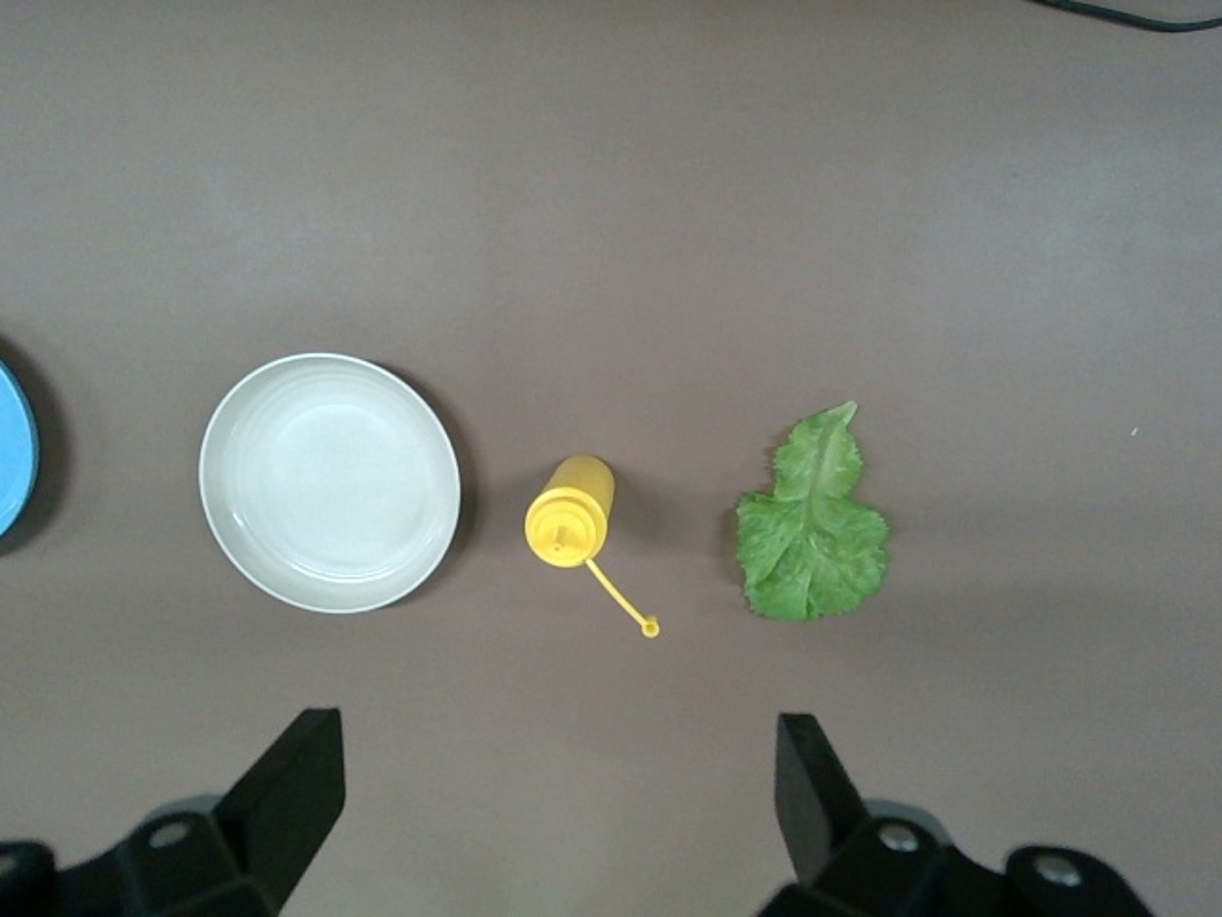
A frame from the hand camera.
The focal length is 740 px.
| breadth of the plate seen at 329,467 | 20 cm |
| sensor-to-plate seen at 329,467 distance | 57 cm |
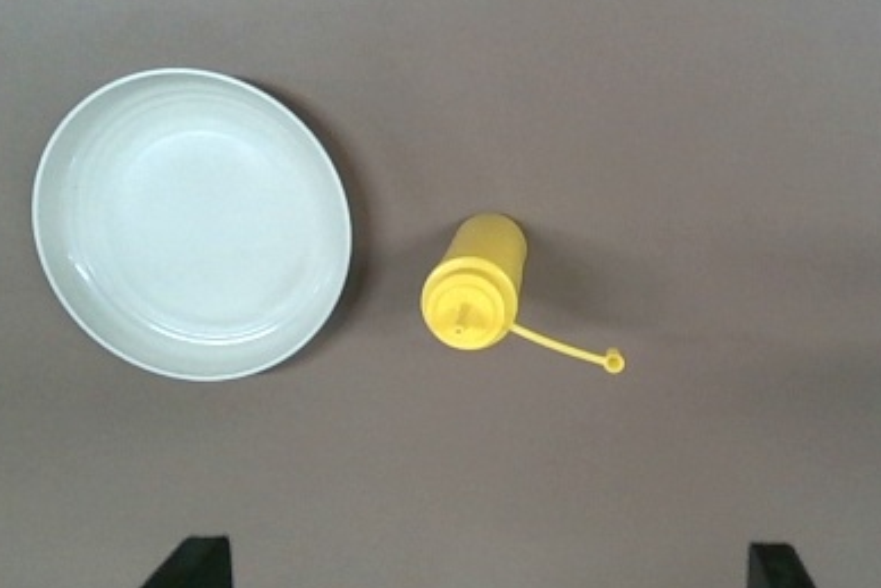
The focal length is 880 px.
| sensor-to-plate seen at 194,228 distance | 56 cm |
